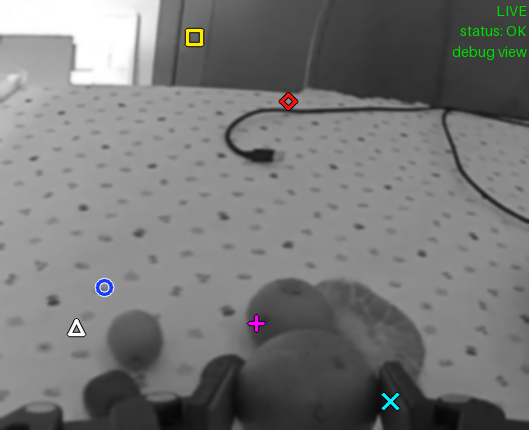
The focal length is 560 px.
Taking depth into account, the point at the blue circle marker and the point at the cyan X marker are 7 inches apart.
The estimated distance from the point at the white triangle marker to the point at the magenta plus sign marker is 3 inches.
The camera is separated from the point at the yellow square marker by 66 inches.
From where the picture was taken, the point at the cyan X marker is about 5 inches away.
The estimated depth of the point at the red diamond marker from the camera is 22 inches.
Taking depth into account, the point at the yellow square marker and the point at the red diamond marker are 49 inches apart.
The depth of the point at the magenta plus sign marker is 10 inches.
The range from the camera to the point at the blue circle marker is 11 inches.
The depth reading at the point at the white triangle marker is 10 inches.
